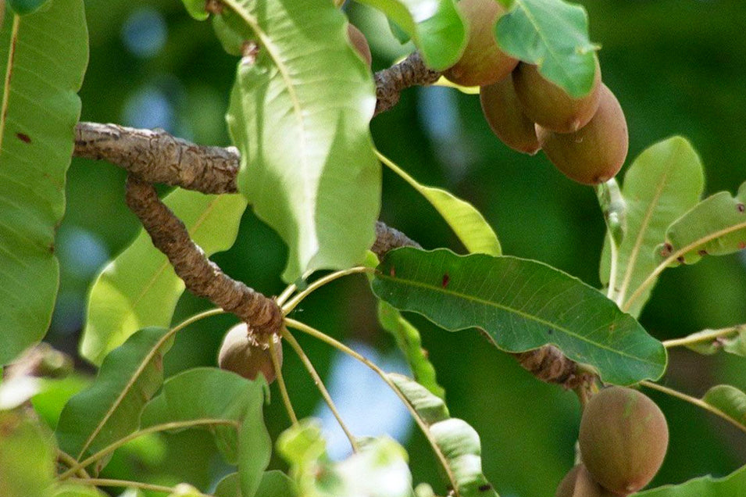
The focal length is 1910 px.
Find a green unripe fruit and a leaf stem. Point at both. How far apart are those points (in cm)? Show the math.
Green unripe fruit: at (623, 438), depth ≈ 80.4 cm
Leaf stem: at (319, 385), depth ≈ 81.4 cm
Gap in the image plane ≈ 13.1 cm
Depth gap = 81.4 − 80.4 = 1.0 cm
Distance = √(gap in the image plane² + depth gap²) = √(13.1² + 1.0²) = 13.1 cm
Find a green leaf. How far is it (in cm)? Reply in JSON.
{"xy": [520, 309], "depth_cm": 79.1}
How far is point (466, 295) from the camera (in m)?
0.80
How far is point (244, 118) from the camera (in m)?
0.68
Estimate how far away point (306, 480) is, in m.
0.56
